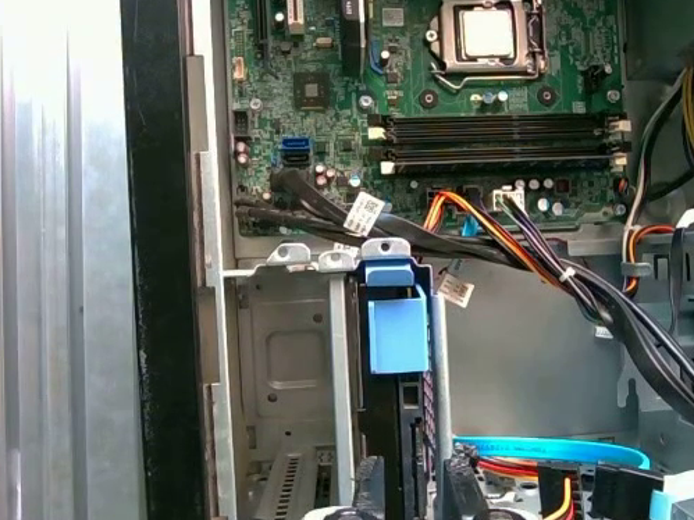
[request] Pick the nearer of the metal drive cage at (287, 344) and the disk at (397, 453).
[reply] the disk
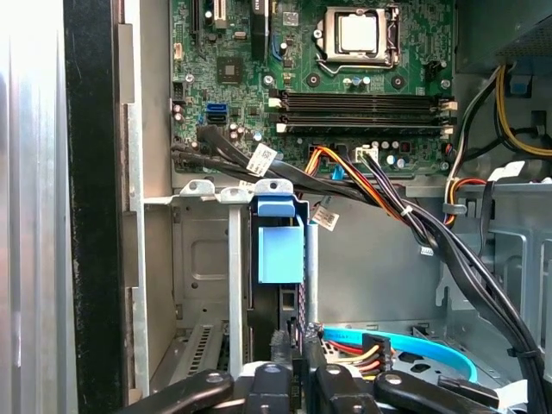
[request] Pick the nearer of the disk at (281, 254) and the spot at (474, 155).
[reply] the disk at (281, 254)
